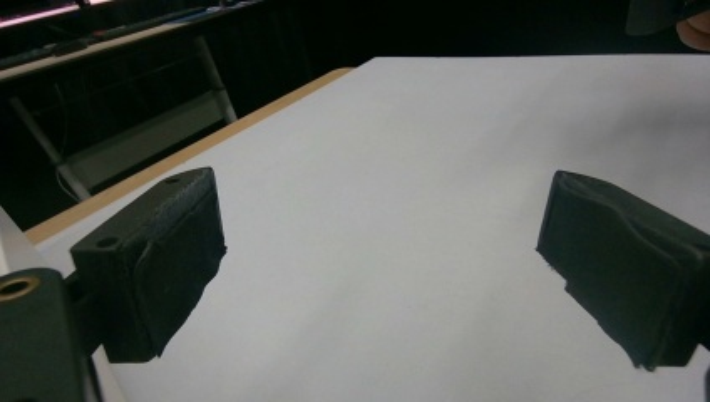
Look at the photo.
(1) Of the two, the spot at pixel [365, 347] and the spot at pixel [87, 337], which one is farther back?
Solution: The spot at pixel [365, 347]
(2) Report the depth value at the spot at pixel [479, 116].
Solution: 39.4 cm
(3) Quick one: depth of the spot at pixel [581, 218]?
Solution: 8.1 cm
